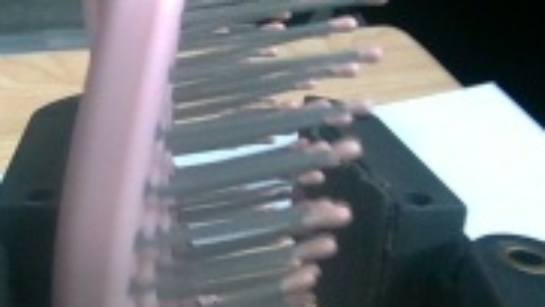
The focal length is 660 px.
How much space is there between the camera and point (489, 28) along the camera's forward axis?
1.25m

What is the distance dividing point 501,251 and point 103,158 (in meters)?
0.05

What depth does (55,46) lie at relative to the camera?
50.93 inches

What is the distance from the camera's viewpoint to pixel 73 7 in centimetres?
140.7

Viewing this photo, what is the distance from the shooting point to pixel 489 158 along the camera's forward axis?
0.49m

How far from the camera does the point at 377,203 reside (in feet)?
0.27

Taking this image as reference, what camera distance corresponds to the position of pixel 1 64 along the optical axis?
354 millimetres

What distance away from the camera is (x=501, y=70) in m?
1.25

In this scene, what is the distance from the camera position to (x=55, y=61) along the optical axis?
37.8 cm

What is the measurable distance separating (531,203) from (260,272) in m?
0.43

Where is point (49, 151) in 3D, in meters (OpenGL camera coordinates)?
(-0.031, 0.000, -0.088)

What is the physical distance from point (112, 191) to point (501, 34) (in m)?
1.26

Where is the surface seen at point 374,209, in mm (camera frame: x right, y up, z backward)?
(12, -7, -83)

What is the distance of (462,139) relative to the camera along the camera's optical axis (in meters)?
0.49

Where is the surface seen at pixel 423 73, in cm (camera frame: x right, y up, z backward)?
(12.0, 6.7, -57.4)
